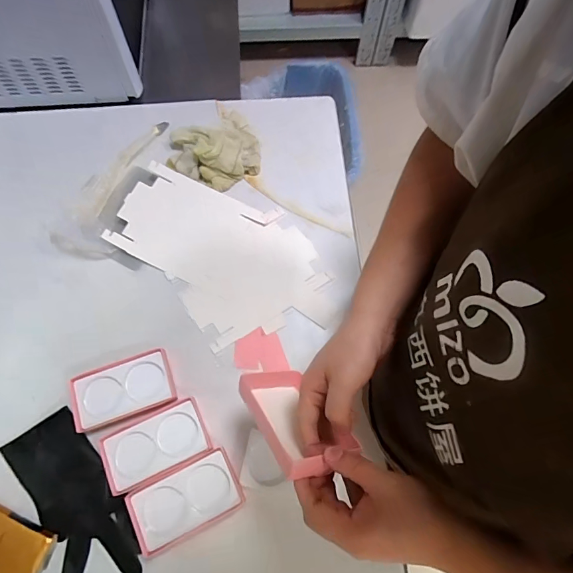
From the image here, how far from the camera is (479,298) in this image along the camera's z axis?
0.27 meters

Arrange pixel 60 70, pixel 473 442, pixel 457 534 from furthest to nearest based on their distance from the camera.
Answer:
pixel 60 70
pixel 457 534
pixel 473 442

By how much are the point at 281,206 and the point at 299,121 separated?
0.20m

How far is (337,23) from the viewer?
1686 millimetres

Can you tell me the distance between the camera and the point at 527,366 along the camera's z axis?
231 mm

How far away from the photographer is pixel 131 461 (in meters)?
0.54

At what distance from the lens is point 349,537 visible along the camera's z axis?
0.32 metres

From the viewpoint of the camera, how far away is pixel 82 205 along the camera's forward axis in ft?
2.25

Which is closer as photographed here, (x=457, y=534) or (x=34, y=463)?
(x=457, y=534)

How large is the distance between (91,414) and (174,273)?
25.3cm

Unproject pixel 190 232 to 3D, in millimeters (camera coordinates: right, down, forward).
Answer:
(-171, -94, 693)

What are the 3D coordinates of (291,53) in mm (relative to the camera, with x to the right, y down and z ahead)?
(21, -1048, 1807)

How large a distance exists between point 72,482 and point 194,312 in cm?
29.8

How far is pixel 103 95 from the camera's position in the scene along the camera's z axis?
31.42 inches

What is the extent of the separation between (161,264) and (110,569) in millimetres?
449

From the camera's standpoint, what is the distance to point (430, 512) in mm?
320

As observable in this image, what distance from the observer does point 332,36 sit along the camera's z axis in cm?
172.8

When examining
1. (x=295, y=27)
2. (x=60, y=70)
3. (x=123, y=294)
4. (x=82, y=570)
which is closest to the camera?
(x=82, y=570)

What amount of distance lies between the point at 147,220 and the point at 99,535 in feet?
1.61

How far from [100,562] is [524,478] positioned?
54.2 cm

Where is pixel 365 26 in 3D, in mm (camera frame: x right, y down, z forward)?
(328, -1081, 1684)

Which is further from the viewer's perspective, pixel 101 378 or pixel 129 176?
pixel 129 176

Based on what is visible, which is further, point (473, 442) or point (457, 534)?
point (457, 534)
